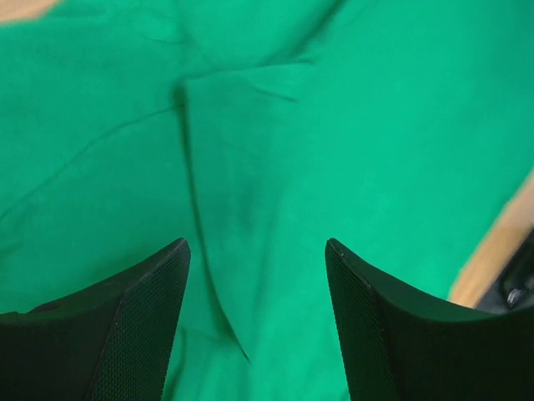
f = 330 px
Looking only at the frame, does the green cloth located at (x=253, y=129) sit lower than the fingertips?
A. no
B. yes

A

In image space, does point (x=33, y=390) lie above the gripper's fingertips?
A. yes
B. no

B

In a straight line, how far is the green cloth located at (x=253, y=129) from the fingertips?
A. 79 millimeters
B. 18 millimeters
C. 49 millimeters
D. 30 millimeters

A

